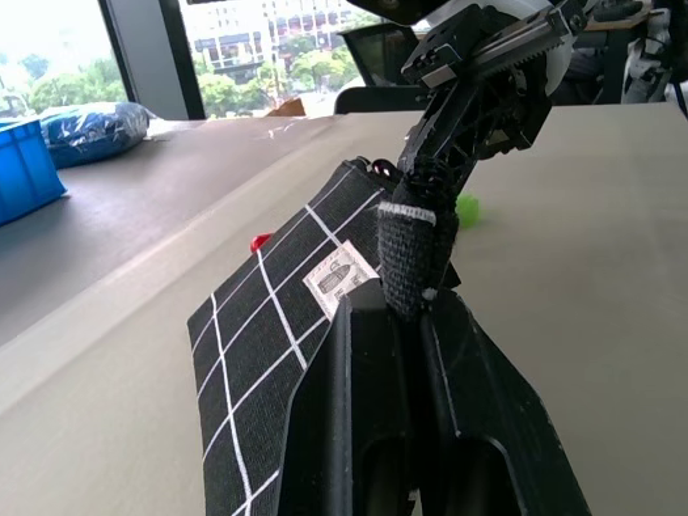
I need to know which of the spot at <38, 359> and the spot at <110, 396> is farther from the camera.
The spot at <38, 359>

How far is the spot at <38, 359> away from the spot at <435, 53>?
9.9 inches

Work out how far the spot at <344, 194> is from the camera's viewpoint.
7.9 inches

